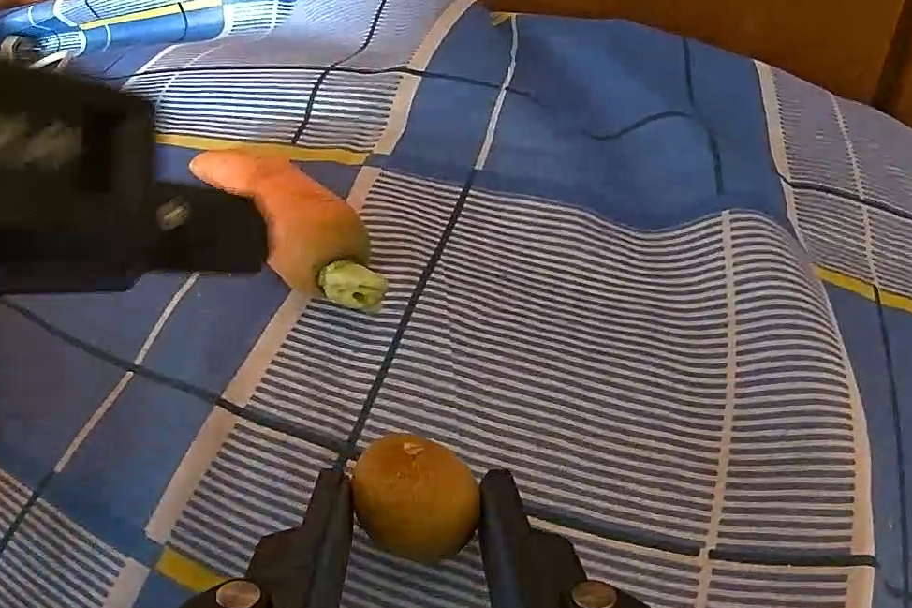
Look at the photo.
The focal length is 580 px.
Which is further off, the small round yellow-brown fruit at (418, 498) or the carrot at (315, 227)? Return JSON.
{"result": "carrot"}
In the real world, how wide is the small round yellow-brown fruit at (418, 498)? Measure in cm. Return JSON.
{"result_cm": 2.8}
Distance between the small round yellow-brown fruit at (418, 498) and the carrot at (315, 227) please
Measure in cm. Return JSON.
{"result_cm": 8.6}
